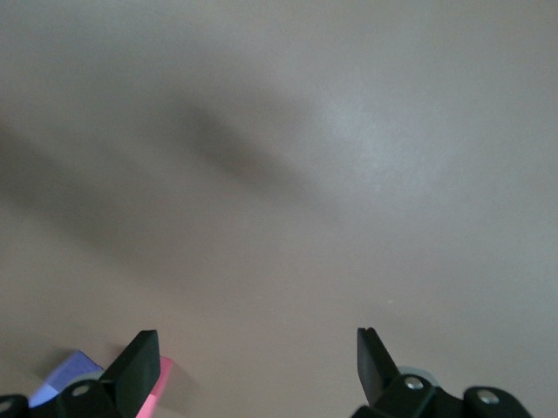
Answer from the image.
- What's the camera's distance to the point at (437, 118) (m)?
= 0.347
- What's the camera's distance to the point at (404, 21) (m)?
= 0.324
- What's the camera's distance to the point at (386, 228) (m)?
= 0.382
